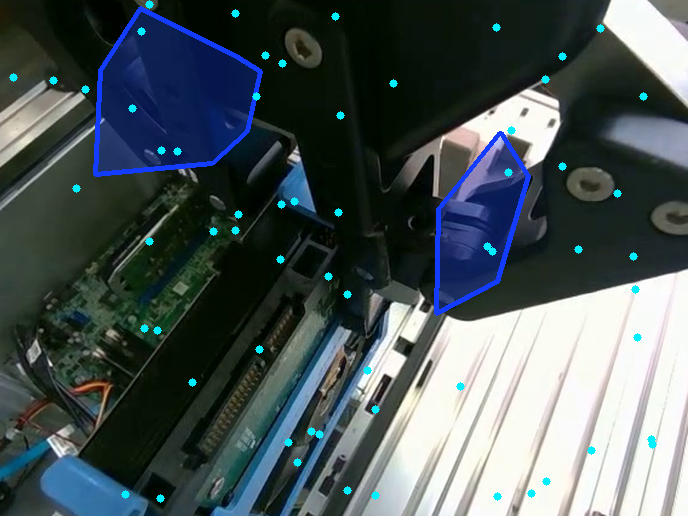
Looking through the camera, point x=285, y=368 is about 5 inches away.
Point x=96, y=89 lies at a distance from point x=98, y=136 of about 14 inches.
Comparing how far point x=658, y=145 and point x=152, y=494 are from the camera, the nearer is point x=658, y=145.
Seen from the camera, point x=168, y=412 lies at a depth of 4 inches.
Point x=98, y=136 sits 17 inches from the camera.
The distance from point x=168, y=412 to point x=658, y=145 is 4 inches.
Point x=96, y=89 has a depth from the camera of 4 inches.
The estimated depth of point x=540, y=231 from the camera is 4 inches.
